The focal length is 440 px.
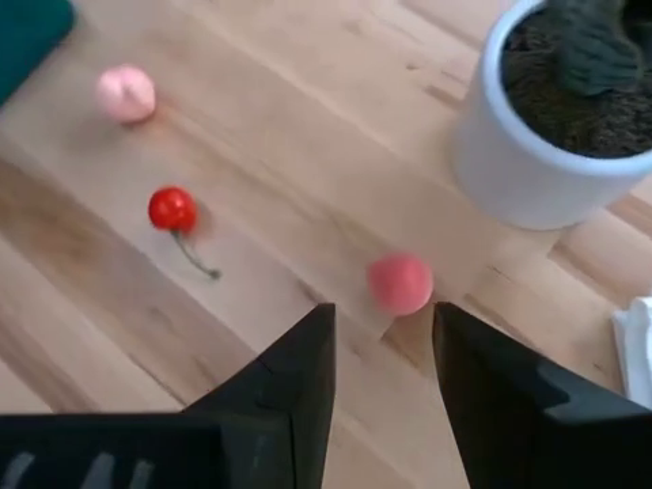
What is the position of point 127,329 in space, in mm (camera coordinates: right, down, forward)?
(-105, 45, 239)

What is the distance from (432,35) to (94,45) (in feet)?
0.720

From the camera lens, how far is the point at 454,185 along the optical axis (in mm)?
247

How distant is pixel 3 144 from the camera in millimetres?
277

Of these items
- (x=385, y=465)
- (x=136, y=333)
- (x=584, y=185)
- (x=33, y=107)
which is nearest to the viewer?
(x=584, y=185)

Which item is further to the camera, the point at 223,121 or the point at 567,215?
the point at 223,121

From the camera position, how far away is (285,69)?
277 millimetres

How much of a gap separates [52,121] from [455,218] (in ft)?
0.826

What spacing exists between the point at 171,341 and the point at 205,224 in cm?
6.6

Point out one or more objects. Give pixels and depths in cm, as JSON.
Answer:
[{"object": "stemmed cherry", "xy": [171, 211], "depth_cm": 23.6}, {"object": "pale pink fruit", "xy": [127, 93], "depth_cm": 25.2}, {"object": "pink ball", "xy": [400, 283], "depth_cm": 20.7}, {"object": "white pot", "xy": [584, 129], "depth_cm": 17.5}]

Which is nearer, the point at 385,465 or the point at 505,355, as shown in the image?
the point at 505,355

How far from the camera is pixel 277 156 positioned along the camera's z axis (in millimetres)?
261

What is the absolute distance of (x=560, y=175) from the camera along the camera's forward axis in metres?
0.173

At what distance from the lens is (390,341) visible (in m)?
0.226

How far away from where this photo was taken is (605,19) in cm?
12.9

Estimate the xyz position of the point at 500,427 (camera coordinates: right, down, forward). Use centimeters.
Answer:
(2.7, 2.8, 6.7)

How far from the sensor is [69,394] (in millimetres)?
232

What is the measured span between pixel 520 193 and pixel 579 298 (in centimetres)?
7.1
